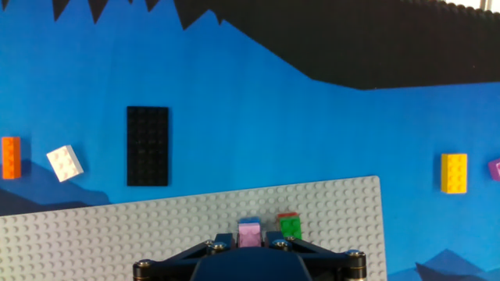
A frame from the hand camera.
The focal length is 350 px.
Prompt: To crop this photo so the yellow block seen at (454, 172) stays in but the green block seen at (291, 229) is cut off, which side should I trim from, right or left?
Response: Left.

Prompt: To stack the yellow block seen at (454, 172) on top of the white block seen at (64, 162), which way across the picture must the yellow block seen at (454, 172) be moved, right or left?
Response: Left.

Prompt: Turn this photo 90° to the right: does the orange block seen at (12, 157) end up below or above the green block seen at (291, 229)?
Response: Above.

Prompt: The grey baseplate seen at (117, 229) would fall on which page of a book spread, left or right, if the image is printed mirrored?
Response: Right.

